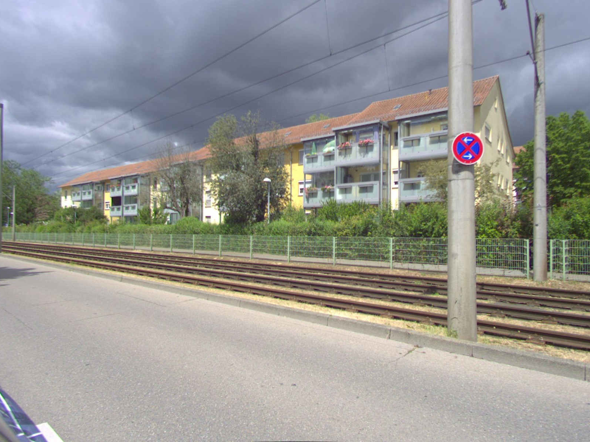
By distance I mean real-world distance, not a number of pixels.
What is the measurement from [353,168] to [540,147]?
25323 mm

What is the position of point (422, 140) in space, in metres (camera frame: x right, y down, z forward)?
(7.66, -4.70, 22.01)

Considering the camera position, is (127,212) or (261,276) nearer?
(261,276)

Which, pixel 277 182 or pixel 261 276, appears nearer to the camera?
pixel 261 276

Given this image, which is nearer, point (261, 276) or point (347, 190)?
point (261, 276)

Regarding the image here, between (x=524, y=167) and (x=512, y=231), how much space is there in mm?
32920

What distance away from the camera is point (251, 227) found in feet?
70.7

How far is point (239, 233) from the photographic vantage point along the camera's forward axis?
22.1 meters

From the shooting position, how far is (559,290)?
340 inches

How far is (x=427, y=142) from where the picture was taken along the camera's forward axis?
854 inches

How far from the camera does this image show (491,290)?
9.75 meters

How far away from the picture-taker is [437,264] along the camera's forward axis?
14.3 meters

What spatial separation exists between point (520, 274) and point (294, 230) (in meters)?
10.6

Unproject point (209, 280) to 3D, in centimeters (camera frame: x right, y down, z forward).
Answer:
(-271, 183, 1172)

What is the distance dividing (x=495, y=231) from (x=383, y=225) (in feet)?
14.7

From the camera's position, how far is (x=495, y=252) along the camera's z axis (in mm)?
12782

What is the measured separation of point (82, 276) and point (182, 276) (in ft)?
10.0

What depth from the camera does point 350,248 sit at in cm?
1697

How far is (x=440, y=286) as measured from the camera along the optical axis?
1007 cm

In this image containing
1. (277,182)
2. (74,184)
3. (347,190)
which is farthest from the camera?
(74,184)

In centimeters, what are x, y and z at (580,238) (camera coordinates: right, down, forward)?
(742, 46, 954)

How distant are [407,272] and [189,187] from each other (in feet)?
67.8

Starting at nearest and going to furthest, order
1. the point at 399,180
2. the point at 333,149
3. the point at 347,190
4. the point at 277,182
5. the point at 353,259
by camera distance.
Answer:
the point at 353,259, the point at 277,182, the point at 399,180, the point at 347,190, the point at 333,149
